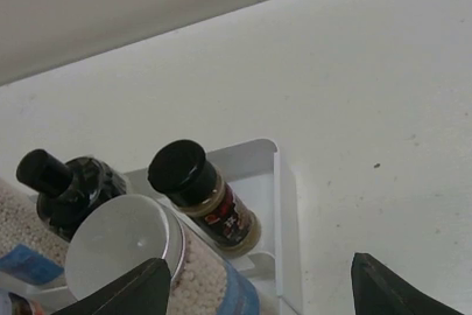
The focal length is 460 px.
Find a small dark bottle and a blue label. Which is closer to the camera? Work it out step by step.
Small dark bottle: at (71, 188), depth ≈ 29.7 cm
Blue label: at (22, 261), depth ≈ 34.1 cm
Compare the depths: 29.7 < 34.1
Closer: small dark bottle
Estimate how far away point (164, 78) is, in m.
0.522
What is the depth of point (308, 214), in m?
0.368
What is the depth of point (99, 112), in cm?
53.1
